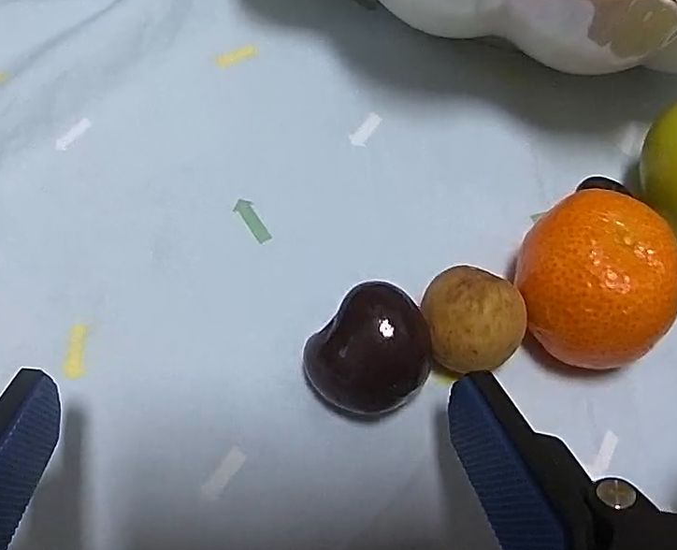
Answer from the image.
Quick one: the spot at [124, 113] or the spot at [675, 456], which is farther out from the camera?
The spot at [124, 113] is the farther one.
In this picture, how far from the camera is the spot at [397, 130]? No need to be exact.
Roughly 18 centimeters.
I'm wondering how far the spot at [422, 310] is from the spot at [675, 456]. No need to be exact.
About 8 centimeters apart.
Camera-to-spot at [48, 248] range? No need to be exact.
It's about 15 centimeters away.
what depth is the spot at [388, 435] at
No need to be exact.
Looks like 13 centimeters.
